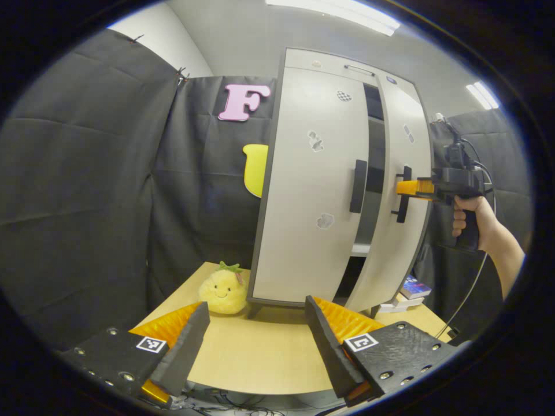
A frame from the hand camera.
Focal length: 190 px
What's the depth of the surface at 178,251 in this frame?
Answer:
95.0 centimetres.
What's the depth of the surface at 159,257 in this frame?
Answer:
91.9 centimetres.
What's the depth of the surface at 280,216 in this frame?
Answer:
48.5 centimetres.
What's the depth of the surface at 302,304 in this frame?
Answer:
51.7 centimetres.
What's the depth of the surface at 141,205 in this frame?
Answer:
77.7 centimetres.
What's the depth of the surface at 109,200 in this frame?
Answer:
55.8 centimetres.
